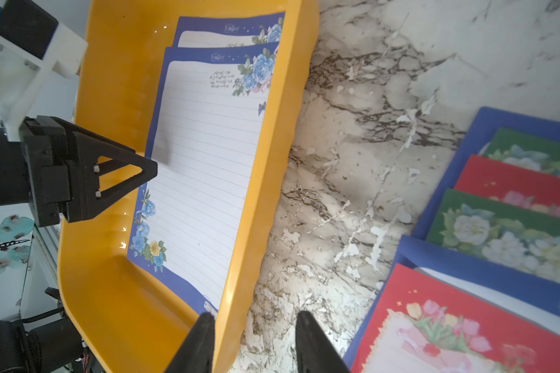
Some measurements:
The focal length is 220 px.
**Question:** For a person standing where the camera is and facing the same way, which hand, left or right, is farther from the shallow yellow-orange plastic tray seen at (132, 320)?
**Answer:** right

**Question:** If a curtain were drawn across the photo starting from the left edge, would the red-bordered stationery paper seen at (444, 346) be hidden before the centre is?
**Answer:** no

